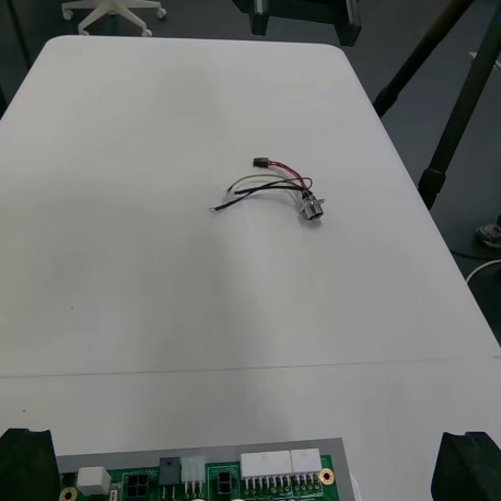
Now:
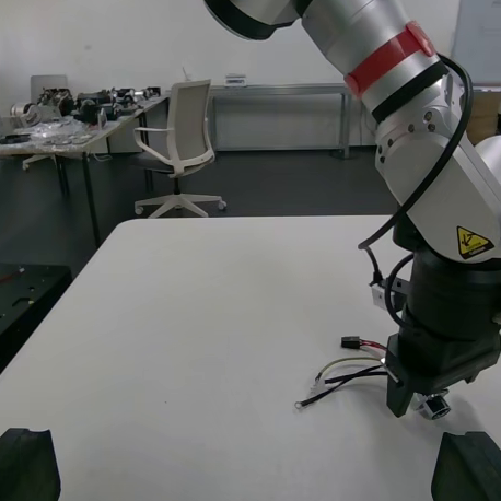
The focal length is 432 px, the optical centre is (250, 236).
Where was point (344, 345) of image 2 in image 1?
[255, 164]
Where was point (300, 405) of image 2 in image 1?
[214, 210]
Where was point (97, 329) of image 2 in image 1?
[43, 149]
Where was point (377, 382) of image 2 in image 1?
[276, 194]
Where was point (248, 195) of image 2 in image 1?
[191, 2]
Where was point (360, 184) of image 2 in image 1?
out of view
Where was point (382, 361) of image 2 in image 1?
[282, 178]
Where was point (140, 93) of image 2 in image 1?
out of view
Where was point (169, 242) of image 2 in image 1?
[102, 63]
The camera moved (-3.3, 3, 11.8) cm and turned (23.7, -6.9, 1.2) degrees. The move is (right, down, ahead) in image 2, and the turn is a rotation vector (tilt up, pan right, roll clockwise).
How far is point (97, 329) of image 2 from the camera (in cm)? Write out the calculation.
Same point in image 1: (43, 149)
Lens distortion: small
Without the rotation = (43, 149) rotated by (-23.7, 6.9, -1.2) degrees = (104, 334)
Parallax in x = 104 − 97 = 7 px, too small to triangulate
Depth ≈ 64.5 cm
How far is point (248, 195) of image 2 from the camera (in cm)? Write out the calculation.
Same point in image 1: (191, 2)
Lens distortion: small
Without the rotation = (191, 2) rotated by (-23.7, 6.9, -1.2) degrees = (245, 202)
Parallax in y = 202 − 195 = 7 px, too small to triangulate
Depth ≈ 374.9 cm
